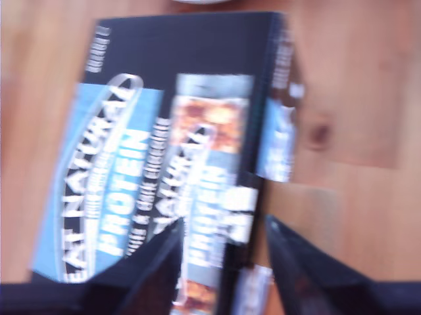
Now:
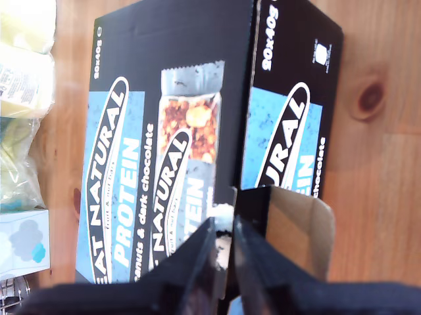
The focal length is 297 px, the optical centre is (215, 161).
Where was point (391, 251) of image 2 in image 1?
[333, 251]
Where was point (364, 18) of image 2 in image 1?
[318, 77]
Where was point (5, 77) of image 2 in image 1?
out of view
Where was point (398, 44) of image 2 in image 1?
[341, 100]
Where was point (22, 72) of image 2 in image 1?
out of view
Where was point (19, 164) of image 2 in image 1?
out of view
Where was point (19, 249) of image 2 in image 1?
out of view
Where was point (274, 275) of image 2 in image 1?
on the gripper
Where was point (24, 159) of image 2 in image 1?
out of view
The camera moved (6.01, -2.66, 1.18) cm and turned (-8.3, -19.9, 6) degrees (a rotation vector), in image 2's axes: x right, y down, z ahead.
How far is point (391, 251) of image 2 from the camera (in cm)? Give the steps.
Same point in image 1: (333, 251)
Lens distortion: small
Corrected for the turn = (333, 251) rotated by (8.3, 19.9, -6) degrees = (480, 200)
Shift in x = 480 - 391 = 89 px
Pixels from centre = 480 - 215 = 265 px
Depth = (focal length * move right - pixels from centre * move ahead) / shift = (297 * 6.01 - 265 * 1.18) / 89 = (1784.97 - 312.7) / 89 = 1472.27 / 89 = 16.5 cm
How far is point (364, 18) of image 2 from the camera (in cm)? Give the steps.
Same point in image 1: (318, 77)
Lens distortion: small
Corrected for the turn = (318, 77) rotated by (8.3, 19.9, -6) degrees = (452, -17)
Shift in x = 452 - 364 = 88 px
Pixels from centre = 452 - 215 = 237 px
Depth = (focal length * move right - pixels from centre * move ahead) / shift = (297 * 6.01 - 237 * 1.18) / 88 = (1784.97 - 279.66) / 88 = 1505.31 / 88 = 17.1 cm
